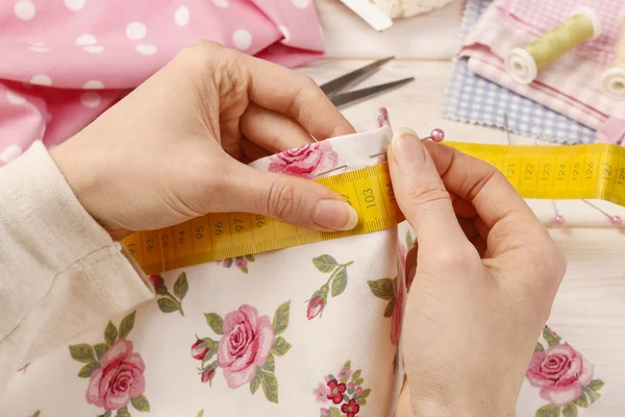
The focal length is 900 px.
What's the physical length of the spool of thread at (552, 45) in inches? Return JSON.
Answer:
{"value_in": 2.5}
Report the depth value at the scissors at (355, 79). I need it in inches. Return JSON.
Answer:
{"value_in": 22.1}
